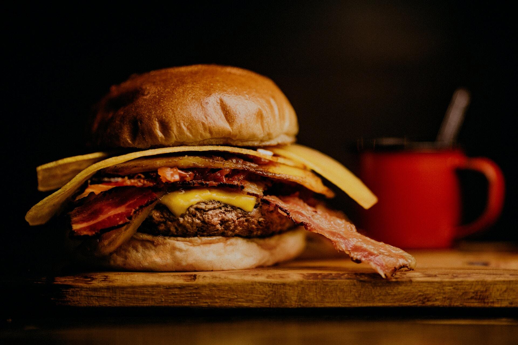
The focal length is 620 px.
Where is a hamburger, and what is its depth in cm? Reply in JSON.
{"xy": [202, 179], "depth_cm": 32.5}
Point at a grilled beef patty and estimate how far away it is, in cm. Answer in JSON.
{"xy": [216, 221], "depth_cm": 32.4}
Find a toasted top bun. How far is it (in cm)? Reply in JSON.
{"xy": [194, 109], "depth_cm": 32.4}
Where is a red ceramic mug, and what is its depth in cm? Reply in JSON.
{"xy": [425, 196], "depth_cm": 41.1}
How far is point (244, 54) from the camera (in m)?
0.483
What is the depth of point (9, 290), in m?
0.309
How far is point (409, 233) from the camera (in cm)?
41.5
